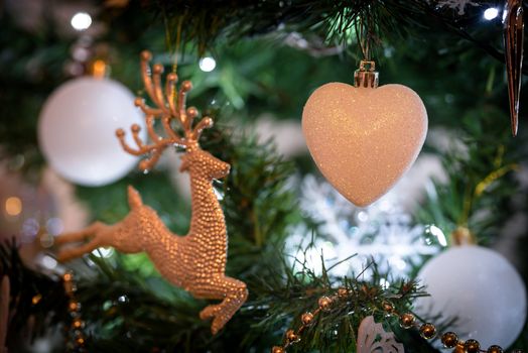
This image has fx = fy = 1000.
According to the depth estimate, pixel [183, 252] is 18.7 inches from the camera.
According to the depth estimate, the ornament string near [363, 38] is 17.5 inches from the camera.
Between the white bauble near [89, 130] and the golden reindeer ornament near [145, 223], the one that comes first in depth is the golden reindeer ornament.
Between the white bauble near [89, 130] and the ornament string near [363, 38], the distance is 8.5 inches.
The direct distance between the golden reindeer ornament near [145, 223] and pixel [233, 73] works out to 7.4 inches.
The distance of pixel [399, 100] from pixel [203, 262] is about 4.6 inches.
